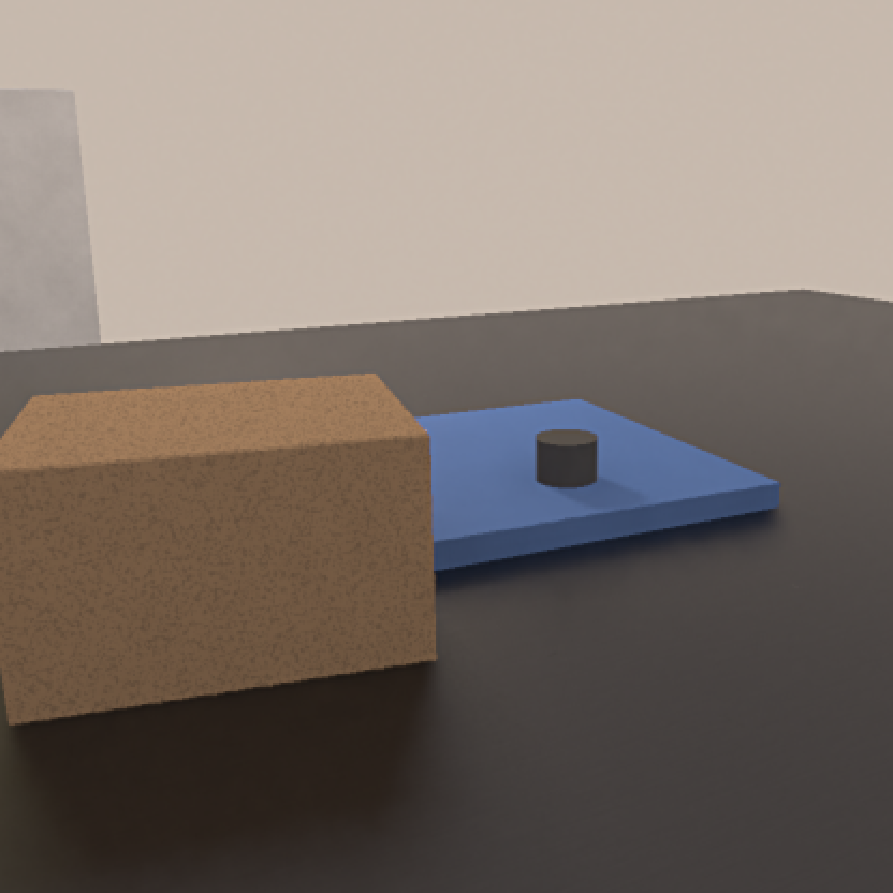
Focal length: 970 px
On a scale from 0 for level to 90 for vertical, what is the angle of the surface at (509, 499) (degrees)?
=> 0 degrees.
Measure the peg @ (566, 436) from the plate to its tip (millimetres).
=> 21 mm.
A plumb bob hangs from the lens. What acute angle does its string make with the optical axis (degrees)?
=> 74 degrees.
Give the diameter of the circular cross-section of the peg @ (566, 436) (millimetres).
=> 30 mm.
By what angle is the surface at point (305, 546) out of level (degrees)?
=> 90 degrees.
